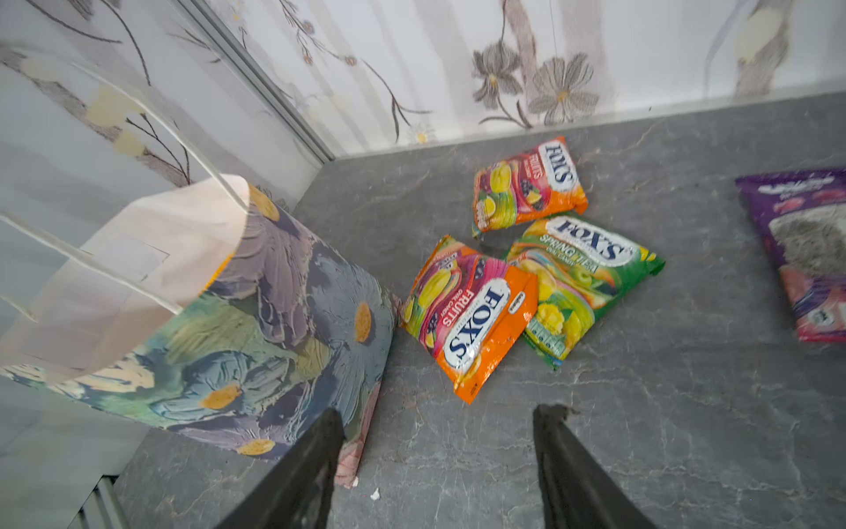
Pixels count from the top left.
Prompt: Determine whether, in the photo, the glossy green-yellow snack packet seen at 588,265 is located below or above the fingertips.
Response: above

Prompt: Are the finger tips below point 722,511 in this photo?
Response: no

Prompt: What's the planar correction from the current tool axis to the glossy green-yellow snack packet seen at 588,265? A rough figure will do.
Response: 16 centimetres to the right; 5 centimetres down

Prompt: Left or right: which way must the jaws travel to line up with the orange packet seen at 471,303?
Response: right

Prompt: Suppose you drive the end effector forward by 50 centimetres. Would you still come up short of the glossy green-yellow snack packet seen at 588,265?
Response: no

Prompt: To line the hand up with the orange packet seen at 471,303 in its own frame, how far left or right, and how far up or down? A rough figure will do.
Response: 4 centimetres to the right; 10 centimetres down

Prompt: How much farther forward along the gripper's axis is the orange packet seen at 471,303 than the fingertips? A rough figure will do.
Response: ~21 centimetres

